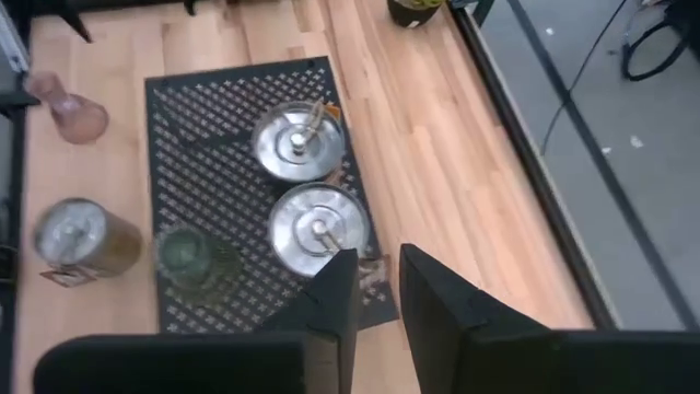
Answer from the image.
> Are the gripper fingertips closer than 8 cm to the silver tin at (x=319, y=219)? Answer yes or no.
no
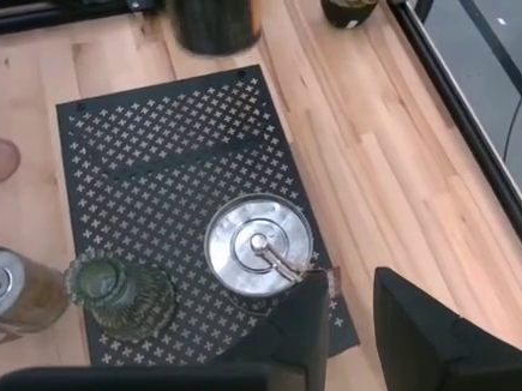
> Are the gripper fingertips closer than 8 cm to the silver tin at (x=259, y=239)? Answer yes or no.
no
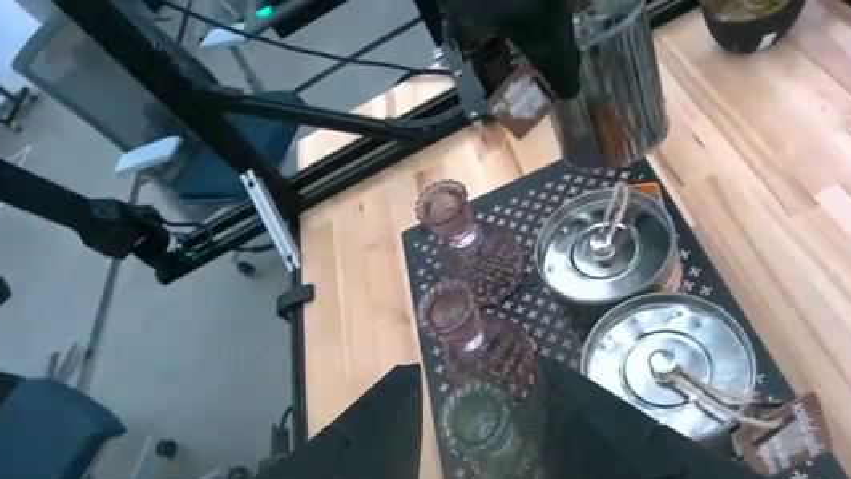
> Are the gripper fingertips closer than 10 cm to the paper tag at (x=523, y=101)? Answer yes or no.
no
